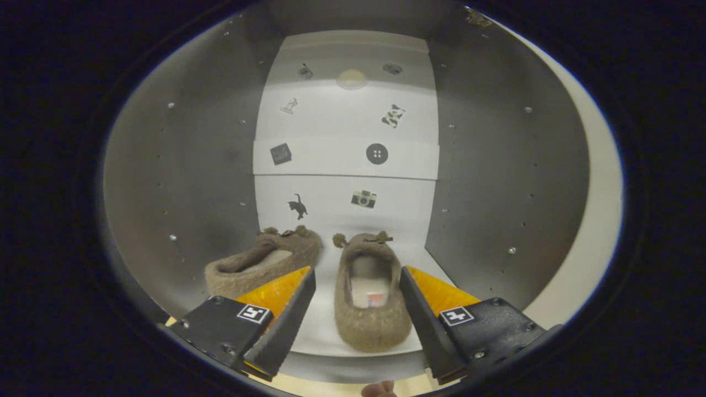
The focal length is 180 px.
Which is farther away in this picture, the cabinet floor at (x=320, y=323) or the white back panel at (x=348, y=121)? the white back panel
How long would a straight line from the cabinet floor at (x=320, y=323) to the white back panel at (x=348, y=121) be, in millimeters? ~350 millimeters
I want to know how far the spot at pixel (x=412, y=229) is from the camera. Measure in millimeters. ~340 millimeters
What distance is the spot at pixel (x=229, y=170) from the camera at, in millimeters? ~220 millimeters
